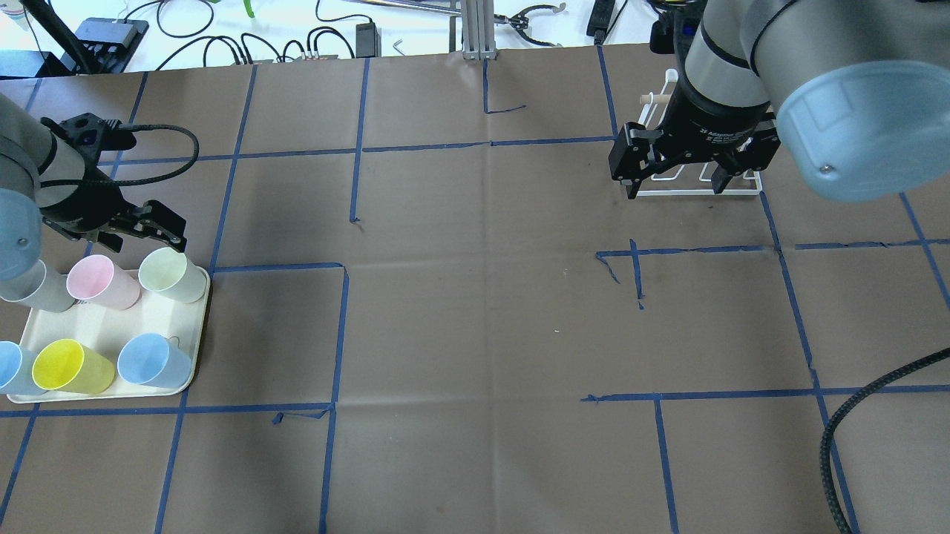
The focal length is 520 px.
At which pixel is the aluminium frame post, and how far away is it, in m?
(479, 43), 1.032 m
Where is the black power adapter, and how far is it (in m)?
(367, 35), 1.217 m
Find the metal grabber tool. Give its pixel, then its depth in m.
(519, 21), 1.211 m
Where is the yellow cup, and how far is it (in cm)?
(66, 365), 80.7 cm
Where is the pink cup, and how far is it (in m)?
(93, 277), 0.863 m
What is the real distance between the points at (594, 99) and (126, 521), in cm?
104.2
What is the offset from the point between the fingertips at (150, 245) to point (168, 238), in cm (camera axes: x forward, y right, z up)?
-4.9, 5.4, 0.6
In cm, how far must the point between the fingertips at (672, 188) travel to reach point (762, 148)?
10.1
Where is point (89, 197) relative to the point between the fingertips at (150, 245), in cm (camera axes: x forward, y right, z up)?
-14.6, 2.6, 4.6
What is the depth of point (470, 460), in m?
0.753
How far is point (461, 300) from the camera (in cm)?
85.5
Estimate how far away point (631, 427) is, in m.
0.762
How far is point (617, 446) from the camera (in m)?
0.749
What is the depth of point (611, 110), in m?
0.997
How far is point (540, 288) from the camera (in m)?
0.858
